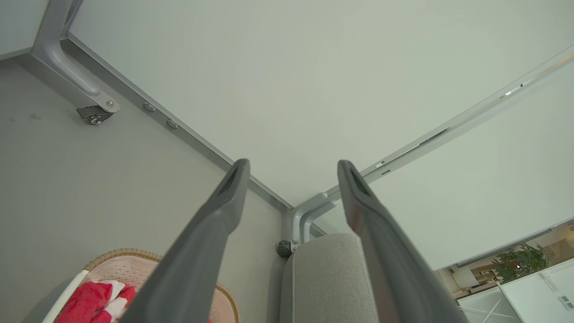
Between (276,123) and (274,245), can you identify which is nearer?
(276,123)

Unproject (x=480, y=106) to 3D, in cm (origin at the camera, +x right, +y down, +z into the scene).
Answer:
(59.1, -14.8, 65.1)

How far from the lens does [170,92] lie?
630 millimetres

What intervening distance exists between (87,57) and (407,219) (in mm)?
1295

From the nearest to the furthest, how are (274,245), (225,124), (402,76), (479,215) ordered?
1. (402,76)
2. (225,124)
3. (274,245)
4. (479,215)

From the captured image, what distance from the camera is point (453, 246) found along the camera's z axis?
1.10 metres

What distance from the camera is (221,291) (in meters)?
0.42

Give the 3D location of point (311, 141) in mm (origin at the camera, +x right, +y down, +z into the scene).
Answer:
(83, -48, 737)

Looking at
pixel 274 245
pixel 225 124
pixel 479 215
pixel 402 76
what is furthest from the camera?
pixel 479 215

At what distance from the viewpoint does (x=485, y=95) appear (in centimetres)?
63.1

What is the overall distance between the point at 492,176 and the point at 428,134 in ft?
1.20

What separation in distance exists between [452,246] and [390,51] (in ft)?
3.57

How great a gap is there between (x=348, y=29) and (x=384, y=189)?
60.4cm

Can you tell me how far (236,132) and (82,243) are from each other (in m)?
0.46

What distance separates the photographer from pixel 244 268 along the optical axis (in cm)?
66.3

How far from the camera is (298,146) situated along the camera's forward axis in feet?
2.46

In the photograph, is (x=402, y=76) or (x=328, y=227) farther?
(x=328, y=227)

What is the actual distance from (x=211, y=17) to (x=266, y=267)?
749 mm

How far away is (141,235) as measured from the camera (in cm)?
49.2

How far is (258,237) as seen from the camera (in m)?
0.79

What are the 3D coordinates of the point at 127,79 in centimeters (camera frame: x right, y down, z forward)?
(-45.2, -21.5, 60.7)

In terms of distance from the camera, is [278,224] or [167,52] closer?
[167,52]

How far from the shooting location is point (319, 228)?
3.319ft
